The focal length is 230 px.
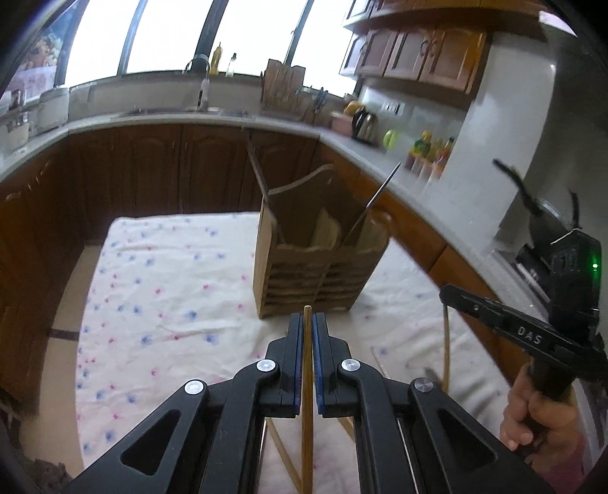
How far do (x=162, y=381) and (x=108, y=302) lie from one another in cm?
14.6

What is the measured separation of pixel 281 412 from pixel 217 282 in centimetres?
28.6

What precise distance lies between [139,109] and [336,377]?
5.761 ft

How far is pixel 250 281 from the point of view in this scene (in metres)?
0.347

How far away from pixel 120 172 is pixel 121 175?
0.018 meters

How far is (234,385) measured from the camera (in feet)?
0.222

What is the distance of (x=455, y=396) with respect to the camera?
249mm

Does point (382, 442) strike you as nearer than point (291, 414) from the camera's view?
Yes

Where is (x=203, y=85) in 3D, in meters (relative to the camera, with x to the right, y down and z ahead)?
(-0.611, -0.984, 1.073)

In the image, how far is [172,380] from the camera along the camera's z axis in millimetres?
198

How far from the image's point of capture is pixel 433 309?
0.392m

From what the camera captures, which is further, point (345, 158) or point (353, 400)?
point (345, 158)

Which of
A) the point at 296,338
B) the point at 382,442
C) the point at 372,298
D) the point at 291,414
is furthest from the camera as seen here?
the point at 372,298

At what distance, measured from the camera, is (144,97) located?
1047 millimetres

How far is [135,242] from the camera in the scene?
0.350 m

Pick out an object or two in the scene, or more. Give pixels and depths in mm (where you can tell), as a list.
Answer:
- kettle (364,121)
- slatted wooden utensil holder (304,277): 282 mm
- wooden chopstick (307,398)

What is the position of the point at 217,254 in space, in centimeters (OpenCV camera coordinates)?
(-14.4, 0.0, 37.2)

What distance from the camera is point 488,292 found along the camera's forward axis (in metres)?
0.476
